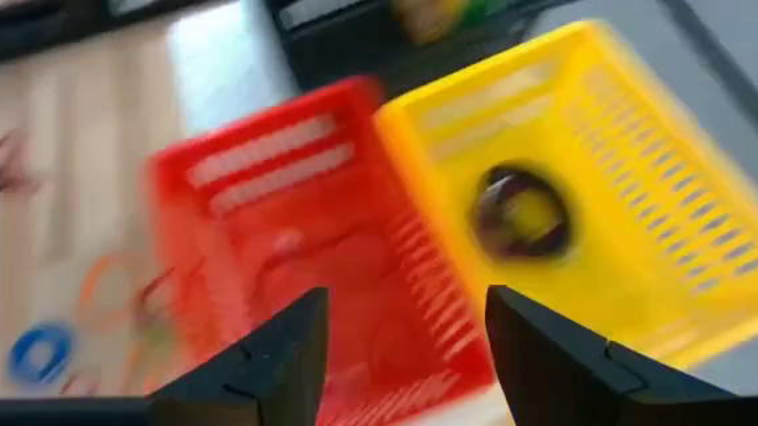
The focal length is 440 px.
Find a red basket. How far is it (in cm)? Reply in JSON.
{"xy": [288, 217], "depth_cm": 24.5}
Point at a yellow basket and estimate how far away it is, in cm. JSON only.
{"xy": [676, 274], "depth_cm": 21.1}
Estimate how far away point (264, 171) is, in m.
0.228
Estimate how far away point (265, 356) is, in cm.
6.9
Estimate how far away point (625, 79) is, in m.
0.204
